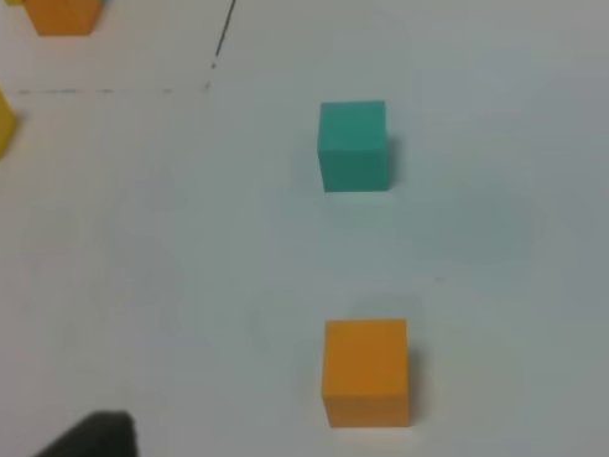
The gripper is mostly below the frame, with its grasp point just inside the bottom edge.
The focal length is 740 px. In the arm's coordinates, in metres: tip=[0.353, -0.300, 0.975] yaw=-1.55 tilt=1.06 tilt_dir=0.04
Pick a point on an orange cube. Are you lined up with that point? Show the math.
Orange cube: at (367, 370)
Where the gripper would land, going straight down: below the picture
Error right in the picture ≈ -0.013 m
Error up in the picture ≈ 0.122 m
Picture right, in the arm's axes = (cos(yaw), sin(yaw)) = (cos(-1.55), sin(-1.55)) = (0.021, -1.000)
Picture up, in the arm's axes = (-sin(yaw), cos(yaw)) = (1.000, 0.021)
Move = error right × picture right + error up × picture up = -0.013 × (0.021, -1.000) + 0.122 × (1.000, 0.021) = (0.122, 0.016) m
New position = tip + move = (0.353, -0.300) + (0.122, 0.016) = (0.475, -0.284) m
Distance to move = √(0.122² + 0.016²) = 0.123 m
Lined up (within 0.02 m)? 0.123 ≥ 0.02, so no
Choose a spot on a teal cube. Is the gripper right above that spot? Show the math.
Teal cube: at (354, 145)
Where the gripper would land, going straight down: below the picture
Error right in the picture ≈ -0.019 m
Error up in the picture ≈ 0.273 m
Picture right, in the arm's axes = (cos(yaw), sin(yaw)) = (cos(-1.55), sin(-1.55)) = (0.021, -1.000)
Picture up, in the arm's axes = (-sin(yaw), cos(yaw)) = (1.000, 0.021)
Move = error right × picture right + error up × picture up = -0.019 × (0.021, -1.000) + 0.273 × (1.000, 0.021) = (0.273, 0.025) m
New position = tip + move = (0.353, -0.300) + (0.273, 0.025) = (0.626, -0.275) m
Distance to move = √(0.273² + 0.025²) = 0.274 m
Lined up (within 0.02 m)? 0.274 ≥ 0.02, so no
